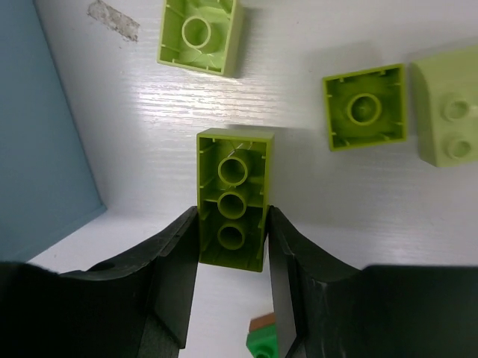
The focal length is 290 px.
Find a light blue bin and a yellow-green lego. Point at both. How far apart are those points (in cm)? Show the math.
Light blue bin: pixel (48, 194), depth ~ 14.4 cm
Yellow-green lego: pixel (444, 77), depth ~ 11.8 cm
Difference in the image plane ~ 18.5 cm
Depth difference = 14.4 - 11.8 = 2.6 cm
Straight-line distance = sqrt(difference in the image plane**2 + depth difference**2) = sqrt(18.5**2 + 2.6**2) = 18.7 cm
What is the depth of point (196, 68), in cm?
12.8
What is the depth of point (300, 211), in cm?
16.1
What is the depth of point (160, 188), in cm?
17.2
